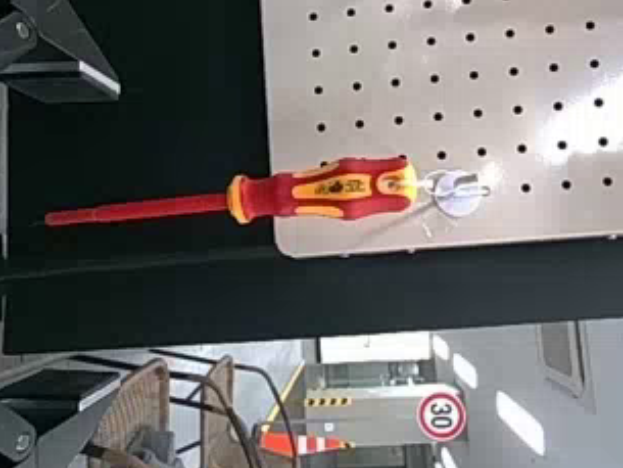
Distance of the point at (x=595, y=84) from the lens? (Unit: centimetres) About 36.3 cm from the camera.
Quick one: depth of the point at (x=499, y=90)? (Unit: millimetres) 375 mm from the camera.
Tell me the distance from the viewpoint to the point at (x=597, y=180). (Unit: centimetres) Approximately 35.2 cm.
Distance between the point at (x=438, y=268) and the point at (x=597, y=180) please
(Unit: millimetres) My estimate is 147 mm.
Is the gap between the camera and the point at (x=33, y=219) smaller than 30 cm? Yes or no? no
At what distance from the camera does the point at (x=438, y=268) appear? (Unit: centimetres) 40.0 cm.
